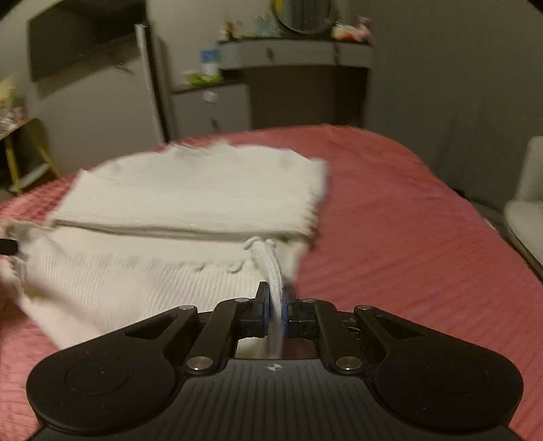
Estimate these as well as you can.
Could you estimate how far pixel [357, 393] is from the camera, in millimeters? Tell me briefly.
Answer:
Looking through the camera, pixel [357, 393] is about 46 mm away.
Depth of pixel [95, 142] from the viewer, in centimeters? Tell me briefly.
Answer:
The range from the camera to pixel [95, 142] is 149.3 cm.
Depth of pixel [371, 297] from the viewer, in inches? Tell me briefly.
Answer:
The camera sees pixel [371, 297] at a depth of 8.0 in.
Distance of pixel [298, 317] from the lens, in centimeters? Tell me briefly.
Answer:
The z-distance from the camera to pixel [298, 317] is 9.7 cm.
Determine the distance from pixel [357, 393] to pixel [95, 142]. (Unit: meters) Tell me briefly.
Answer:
Going straight from pixel [357, 393] to pixel [95, 142] covers 2.132 m.
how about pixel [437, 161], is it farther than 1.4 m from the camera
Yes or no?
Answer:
no
